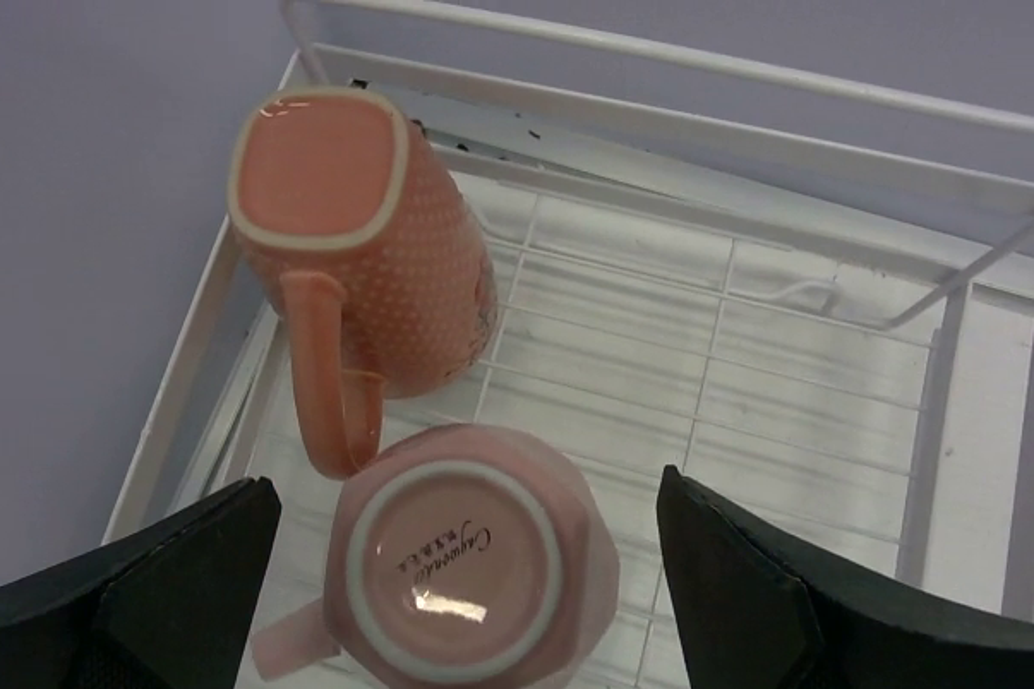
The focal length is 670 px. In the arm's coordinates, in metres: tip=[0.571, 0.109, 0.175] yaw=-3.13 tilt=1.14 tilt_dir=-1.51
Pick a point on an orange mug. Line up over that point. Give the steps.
Orange mug: pixel (357, 232)
Spot straight below the gripper: (459, 526)
Gap right in the image ~ -0.028 m
Gap up in the image ~ 0.077 m
Image right, in the arm's axes = (cos(yaw), sin(yaw)) = (cos(-3.13), sin(-3.13)) = (-1.000, -0.012)
Image up, in the arm's axes = (-sin(yaw), cos(yaw)) = (0.012, -1.000)
Move = gap right * image right + gap up * image up = -0.028 * (-1.000, -0.012) + 0.077 * (0.012, -1.000) = (0.029, -0.077) m
Goal = tip + move = (0.571, 0.109) + (0.029, -0.077) = (0.600, 0.032) m
Distance to move = sqrt(0.029**2 + (-0.077)**2) = 0.082 m
Lined up before moving (within 0.02 m)? 0.082 >= 0.02, so no
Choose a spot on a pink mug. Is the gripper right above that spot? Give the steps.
Pink mug: pixel (472, 566)
Spot straight below the gripper: (459, 526)
Gap right in the image ~ 0.003 m
Gap up in the image ~ -0.008 m
Image right, in the arm's axes = (cos(yaw), sin(yaw)) = (cos(-3.13), sin(-3.13)) = (-1.000, -0.012)
Image up, in the arm's axes = (-sin(yaw), cos(yaw)) = (0.012, -1.000)
Move = gap right * image right + gap up * image up = 0.003 * (-1.000, -0.012) + (-0.008) * (0.012, -1.000) = (-0.003, 0.008) m
Goal = tip + move = (0.571, 0.109) + (-0.003, 0.008) = (0.568, 0.117) m
Distance to move = sqrt((-0.003)**2 + 0.008**2) = 0.009 m
Lined up (within 0.02 m)? 0.009 < 0.02, so yes
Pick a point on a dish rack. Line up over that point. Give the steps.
Dish rack: pixel (799, 350)
Spot straight below the gripper: (459, 526)
Gap right in the image ~ 0.135 m
Gap up in the image ~ 0.097 m
Image right, in the arm's axes = (cos(yaw), sin(yaw)) = (cos(-3.13), sin(-3.13)) = (-1.000, -0.012)
Image up, in the arm's axes = (-sin(yaw), cos(yaw)) = (0.012, -1.000)
Move = gap right * image right + gap up * image up = 0.135 * (-1.000, -0.012) + 0.097 * (0.012, -1.000) = (-0.134, -0.099) m
Goal = tip + move = (0.571, 0.109) + (-0.134, -0.099) = (0.437, 0.010) m
Distance to move = sqrt((-0.134)**2 + (-0.099)**2) = 0.167 m
Lined up before moving (within 0.02 m)? 0.167 >= 0.02, so no
